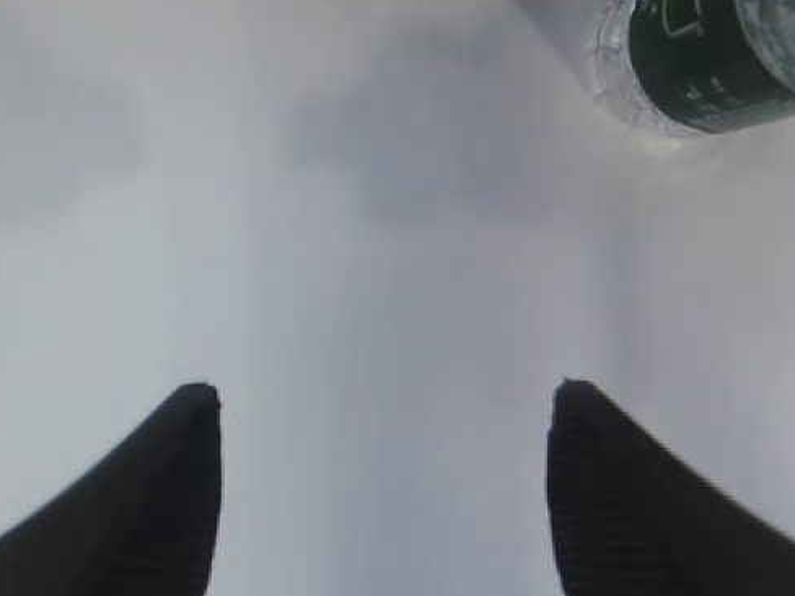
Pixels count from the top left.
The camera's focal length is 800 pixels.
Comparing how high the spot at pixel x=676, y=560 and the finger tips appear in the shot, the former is lower.
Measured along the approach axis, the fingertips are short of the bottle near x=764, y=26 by 0.093 meters.
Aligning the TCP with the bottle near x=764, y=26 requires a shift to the right.
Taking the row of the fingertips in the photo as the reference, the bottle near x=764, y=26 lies above it.
